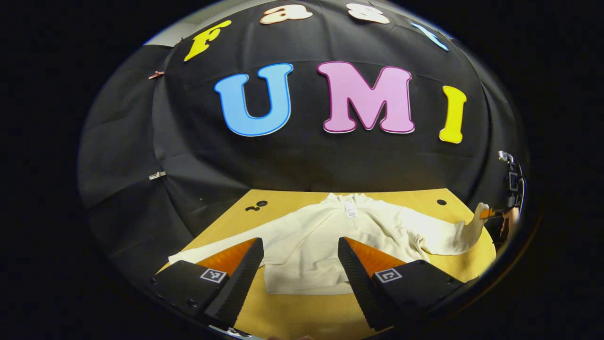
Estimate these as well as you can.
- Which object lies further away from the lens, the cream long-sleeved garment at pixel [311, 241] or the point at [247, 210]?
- the point at [247, 210]
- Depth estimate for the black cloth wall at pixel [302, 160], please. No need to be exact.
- approximately 61 centimetres
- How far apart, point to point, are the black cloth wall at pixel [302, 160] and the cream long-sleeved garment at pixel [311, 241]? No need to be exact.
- approximately 35 centimetres
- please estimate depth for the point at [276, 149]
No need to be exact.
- approximately 60 centimetres
